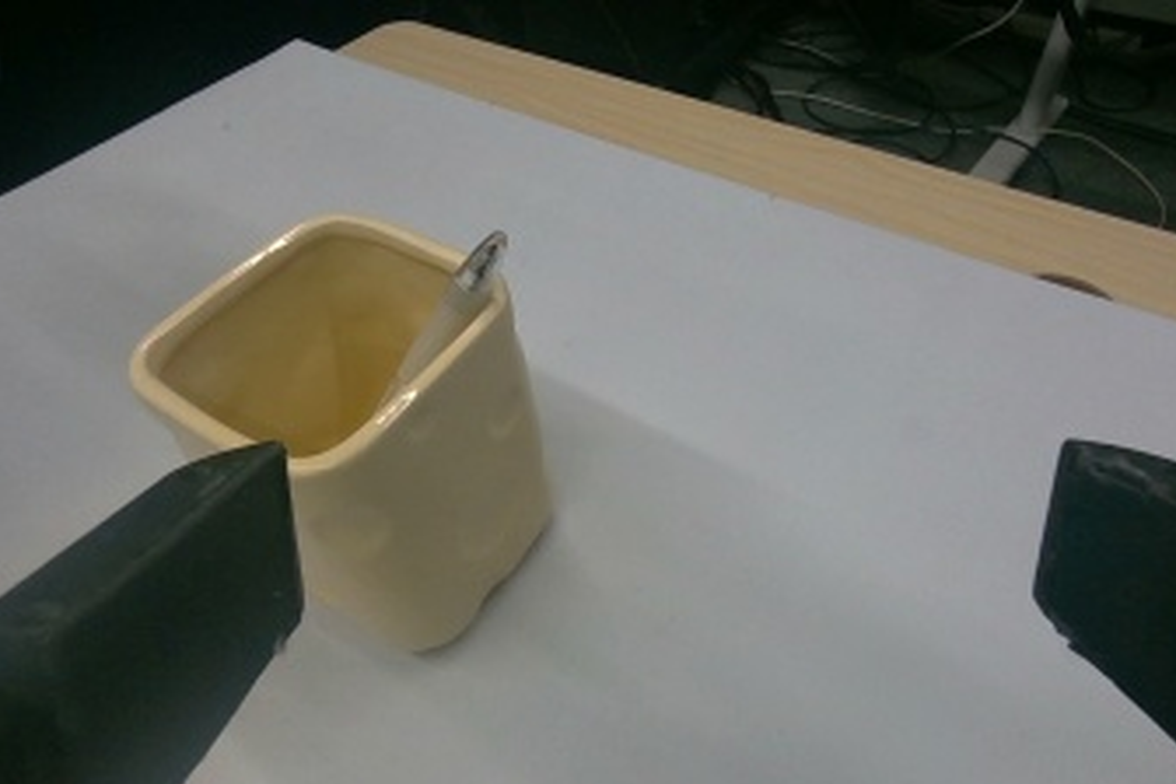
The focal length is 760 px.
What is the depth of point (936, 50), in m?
1.710
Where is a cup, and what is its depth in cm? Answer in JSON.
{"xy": [267, 365], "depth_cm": 23.6}
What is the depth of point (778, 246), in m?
0.372
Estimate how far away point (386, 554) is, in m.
0.199
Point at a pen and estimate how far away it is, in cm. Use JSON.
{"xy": [467, 288], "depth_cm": 19.6}
